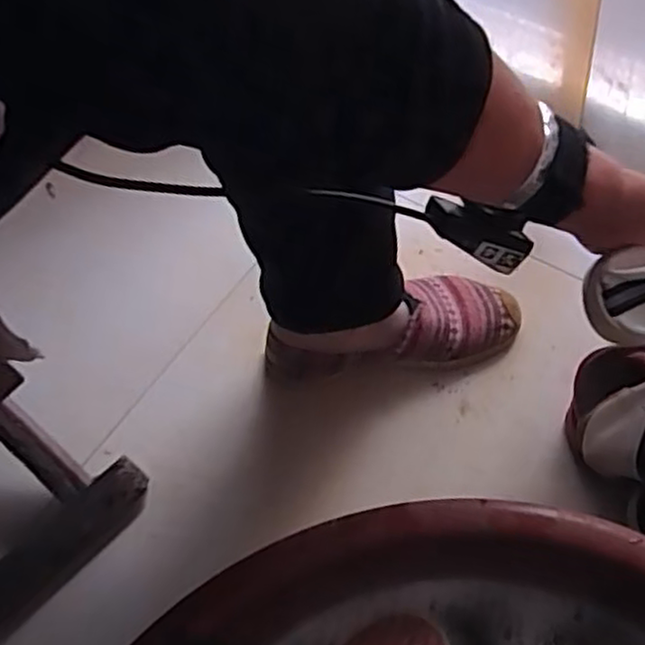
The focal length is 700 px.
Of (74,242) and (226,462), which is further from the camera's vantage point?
(74,242)

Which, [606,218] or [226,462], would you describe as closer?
[606,218]

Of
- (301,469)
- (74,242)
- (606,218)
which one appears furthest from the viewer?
(74,242)

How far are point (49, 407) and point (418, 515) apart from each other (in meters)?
0.407

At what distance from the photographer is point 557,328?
64.4 centimetres

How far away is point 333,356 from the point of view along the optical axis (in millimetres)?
624

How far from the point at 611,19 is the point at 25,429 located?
818 mm

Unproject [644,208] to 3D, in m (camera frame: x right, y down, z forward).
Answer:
(0.210, -0.073, 0.434)

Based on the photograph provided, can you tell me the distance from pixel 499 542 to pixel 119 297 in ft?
1.530

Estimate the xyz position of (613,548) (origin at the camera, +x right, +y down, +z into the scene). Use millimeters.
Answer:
(181, 140, 393)

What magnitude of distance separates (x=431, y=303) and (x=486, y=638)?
0.976ft

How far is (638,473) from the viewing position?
47.2 cm

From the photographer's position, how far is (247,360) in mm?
714

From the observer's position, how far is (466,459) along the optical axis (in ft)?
2.019

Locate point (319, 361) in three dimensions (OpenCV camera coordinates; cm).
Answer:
(0.3, 3.8, 62.7)

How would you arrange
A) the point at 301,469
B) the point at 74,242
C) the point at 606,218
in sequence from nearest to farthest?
the point at 606,218, the point at 301,469, the point at 74,242

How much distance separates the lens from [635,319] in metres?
0.455

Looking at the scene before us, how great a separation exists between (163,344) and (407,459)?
26.6 cm

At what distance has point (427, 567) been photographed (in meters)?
0.462

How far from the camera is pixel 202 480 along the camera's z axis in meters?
0.663

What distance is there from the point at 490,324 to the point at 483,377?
0.052m

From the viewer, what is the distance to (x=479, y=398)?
0.637m
